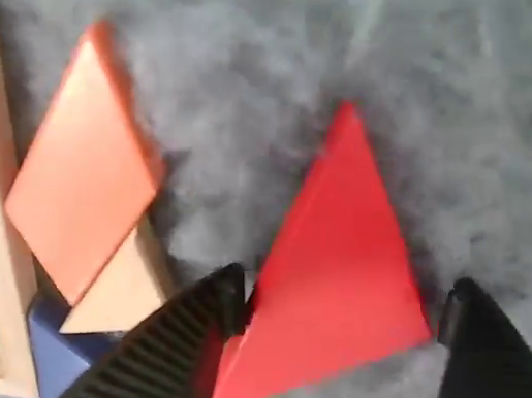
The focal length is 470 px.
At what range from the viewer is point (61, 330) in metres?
0.13

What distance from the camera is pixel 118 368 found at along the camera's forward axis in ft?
0.28

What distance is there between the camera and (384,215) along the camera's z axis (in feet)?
0.33

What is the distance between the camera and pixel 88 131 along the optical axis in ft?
0.30

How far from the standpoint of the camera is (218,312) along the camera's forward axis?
0.11 meters

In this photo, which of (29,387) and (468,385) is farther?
(29,387)

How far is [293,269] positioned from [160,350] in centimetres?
3.4

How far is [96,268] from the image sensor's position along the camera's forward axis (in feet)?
0.37

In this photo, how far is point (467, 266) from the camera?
0.11 m

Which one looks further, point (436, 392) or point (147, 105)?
point (436, 392)

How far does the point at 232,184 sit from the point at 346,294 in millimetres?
37

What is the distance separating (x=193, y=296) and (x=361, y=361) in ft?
0.16

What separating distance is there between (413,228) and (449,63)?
0.126ft

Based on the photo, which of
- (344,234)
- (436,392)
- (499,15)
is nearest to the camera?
(499,15)

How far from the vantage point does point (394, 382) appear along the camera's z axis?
0.14 metres

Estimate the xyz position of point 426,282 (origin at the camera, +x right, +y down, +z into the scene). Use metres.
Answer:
(0.039, 0.021, 0.116)

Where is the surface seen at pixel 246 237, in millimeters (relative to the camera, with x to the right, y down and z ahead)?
(-5, 9, 114)

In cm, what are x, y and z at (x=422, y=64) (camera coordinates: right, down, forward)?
(2.9, -2.5, 8.7)

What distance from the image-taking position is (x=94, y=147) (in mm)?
94

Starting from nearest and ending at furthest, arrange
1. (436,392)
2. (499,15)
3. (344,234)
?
(499,15) → (344,234) → (436,392)

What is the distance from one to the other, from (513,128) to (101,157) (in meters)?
0.08

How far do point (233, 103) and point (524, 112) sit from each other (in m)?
0.06

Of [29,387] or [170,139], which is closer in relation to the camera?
[170,139]
